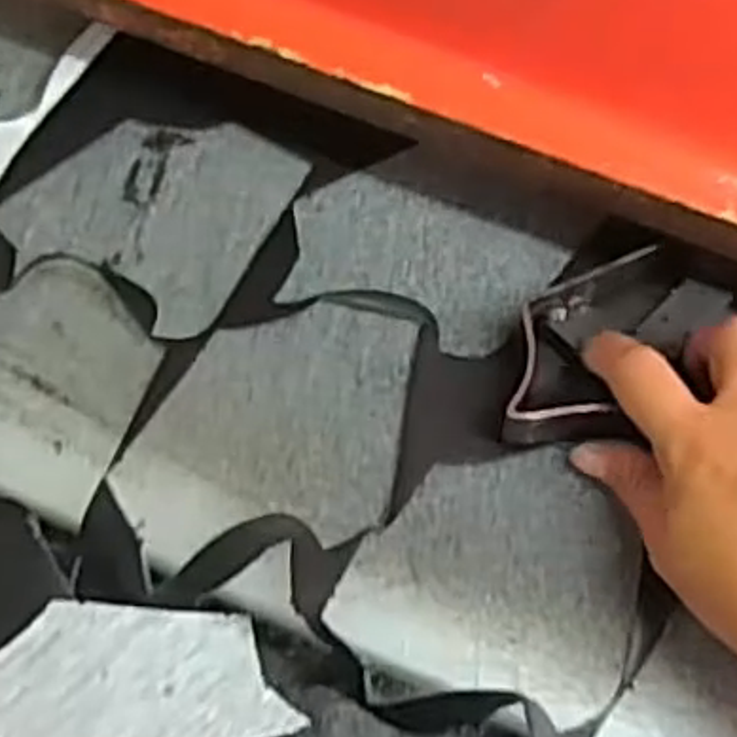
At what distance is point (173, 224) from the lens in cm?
49.6

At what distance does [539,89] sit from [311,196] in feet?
0.38

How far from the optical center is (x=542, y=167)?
0.44 m

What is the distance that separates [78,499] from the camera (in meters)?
0.45

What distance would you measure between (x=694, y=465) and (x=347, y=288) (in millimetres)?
166

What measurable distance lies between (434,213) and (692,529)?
185 millimetres

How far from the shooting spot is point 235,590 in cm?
43.8

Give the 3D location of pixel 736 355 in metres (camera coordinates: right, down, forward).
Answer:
(0.134, -0.005, 0.415)

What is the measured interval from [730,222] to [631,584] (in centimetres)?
14.2

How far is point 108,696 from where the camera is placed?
1.460 ft

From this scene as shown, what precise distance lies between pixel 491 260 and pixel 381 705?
0.619ft

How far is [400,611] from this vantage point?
435mm

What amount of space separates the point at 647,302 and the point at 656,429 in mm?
84

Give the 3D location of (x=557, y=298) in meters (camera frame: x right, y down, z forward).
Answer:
(0.077, -0.028, 0.460)

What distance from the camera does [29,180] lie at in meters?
0.50

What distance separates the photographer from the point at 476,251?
1.628 feet

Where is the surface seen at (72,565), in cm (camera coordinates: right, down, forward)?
(-11.7, 7.8, 46.3)

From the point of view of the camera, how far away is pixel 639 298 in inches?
18.62
